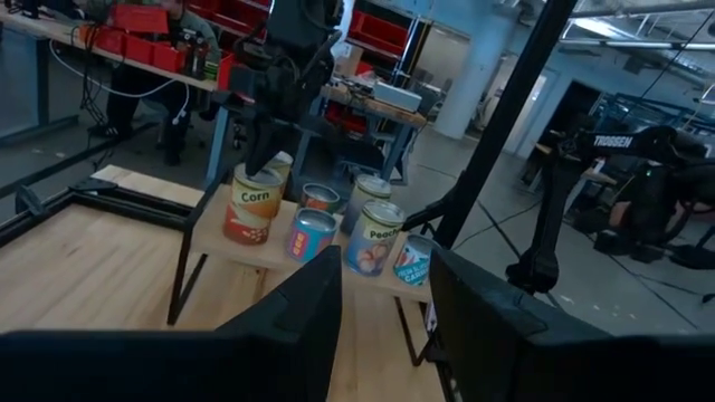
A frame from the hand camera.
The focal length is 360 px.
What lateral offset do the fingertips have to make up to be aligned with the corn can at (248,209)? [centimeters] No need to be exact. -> 16 centimeters left
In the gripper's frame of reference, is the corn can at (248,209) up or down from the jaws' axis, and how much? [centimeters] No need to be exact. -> 12 centimeters down
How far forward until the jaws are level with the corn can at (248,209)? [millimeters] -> 365 millimeters
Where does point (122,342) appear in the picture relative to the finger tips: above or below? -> below
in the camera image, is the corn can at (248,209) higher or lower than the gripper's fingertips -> higher
